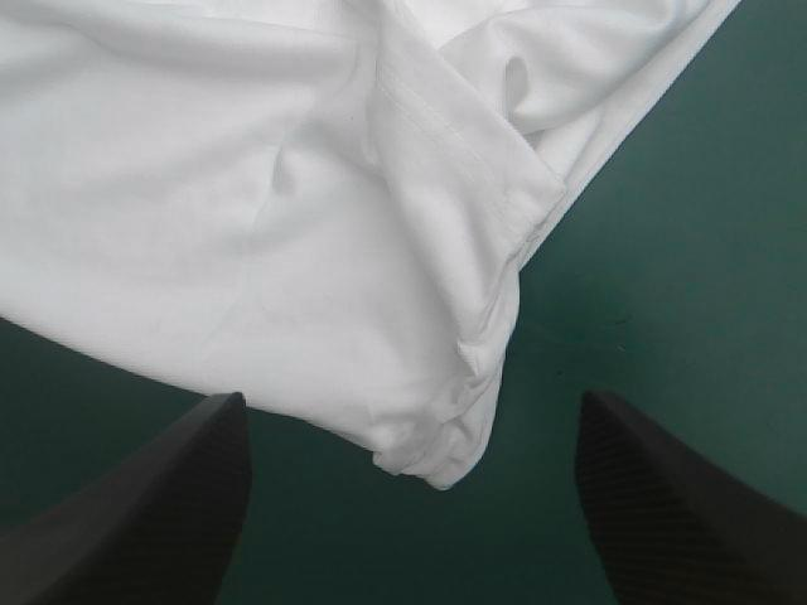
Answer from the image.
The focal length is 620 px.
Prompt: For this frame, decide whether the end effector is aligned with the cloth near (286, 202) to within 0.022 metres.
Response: nope

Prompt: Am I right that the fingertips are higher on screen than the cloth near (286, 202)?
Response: Nope.

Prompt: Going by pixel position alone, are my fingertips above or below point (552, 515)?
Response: In the shot, the fingertips are above point (552, 515).

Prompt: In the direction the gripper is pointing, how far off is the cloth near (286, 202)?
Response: About 0.166 metres, forward only.

